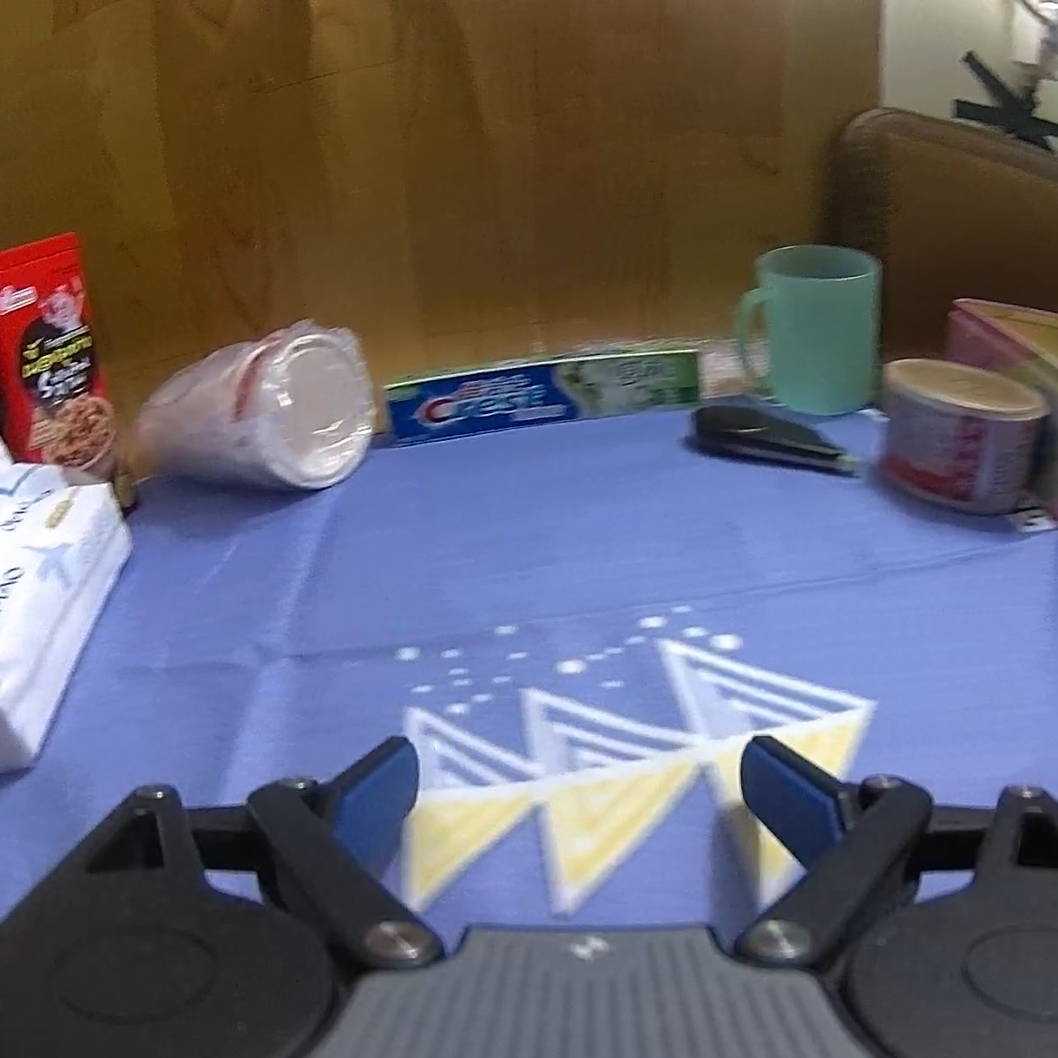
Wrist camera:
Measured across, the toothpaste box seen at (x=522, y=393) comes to 4 centimetres.
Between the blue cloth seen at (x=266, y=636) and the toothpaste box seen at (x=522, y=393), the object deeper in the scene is the toothpaste box.
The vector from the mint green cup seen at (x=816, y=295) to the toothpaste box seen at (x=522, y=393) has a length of 19 centimetres.
